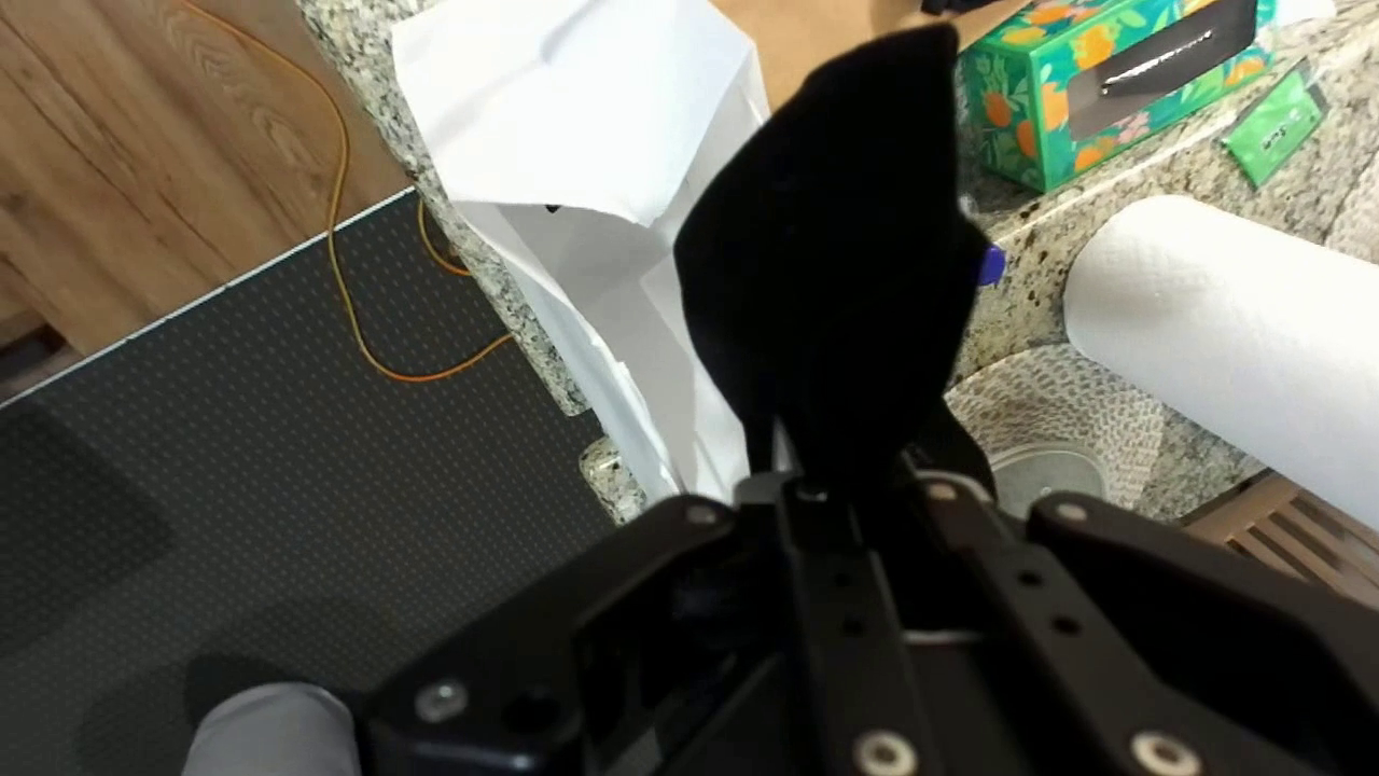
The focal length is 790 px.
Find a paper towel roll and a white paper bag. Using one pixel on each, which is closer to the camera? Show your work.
Paper towel roll: at (1219, 308), depth ≈ 55.1 cm
White paper bag: at (586, 100), depth ≈ 34.1 cm
Compare the depths: 34.1 < 55.1
Closer: white paper bag
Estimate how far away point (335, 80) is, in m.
1.25
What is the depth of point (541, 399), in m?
1.63
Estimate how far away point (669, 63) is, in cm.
30.5
